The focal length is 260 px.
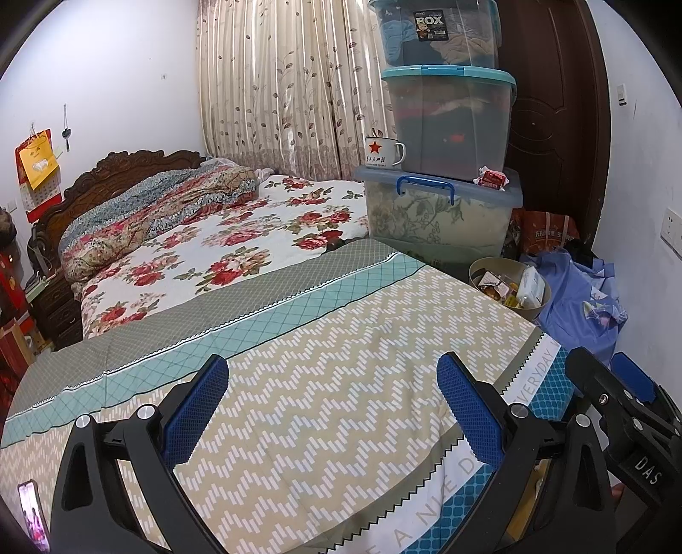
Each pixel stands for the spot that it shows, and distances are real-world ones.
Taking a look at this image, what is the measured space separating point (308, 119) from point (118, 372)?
1.581 metres

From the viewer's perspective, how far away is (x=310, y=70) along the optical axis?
3.780 ft

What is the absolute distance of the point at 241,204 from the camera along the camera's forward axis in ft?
4.720

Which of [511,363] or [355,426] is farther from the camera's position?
[511,363]

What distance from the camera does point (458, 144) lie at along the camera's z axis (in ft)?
1.786

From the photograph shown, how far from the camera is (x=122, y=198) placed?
4.618ft

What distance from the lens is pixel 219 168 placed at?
67.23 inches

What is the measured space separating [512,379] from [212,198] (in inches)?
63.36

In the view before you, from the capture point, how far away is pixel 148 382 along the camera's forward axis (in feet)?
1.017

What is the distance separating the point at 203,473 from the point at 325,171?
1.622 m

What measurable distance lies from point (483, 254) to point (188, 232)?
1.257 m

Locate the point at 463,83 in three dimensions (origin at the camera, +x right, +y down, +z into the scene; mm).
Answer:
(312, -490, 429)

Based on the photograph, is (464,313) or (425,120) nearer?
(464,313)

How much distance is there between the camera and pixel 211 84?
1600mm

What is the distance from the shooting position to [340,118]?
1.248 meters

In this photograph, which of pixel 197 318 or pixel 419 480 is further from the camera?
pixel 197 318

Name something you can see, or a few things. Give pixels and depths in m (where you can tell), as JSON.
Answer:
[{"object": "phone", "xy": [32, 516]}, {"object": "small red wrapper", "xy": [492, 177], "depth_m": 0.494}, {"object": "zigzag bedcover", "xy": [341, 362], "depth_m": 0.347}, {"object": "round tan waste bin", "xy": [535, 313], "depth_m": 0.429}, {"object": "star mug", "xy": [382, 151], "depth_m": 0.628}, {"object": "dark door", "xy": [554, 107]}]

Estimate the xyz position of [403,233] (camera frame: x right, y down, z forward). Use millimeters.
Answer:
(194, -150, 708)
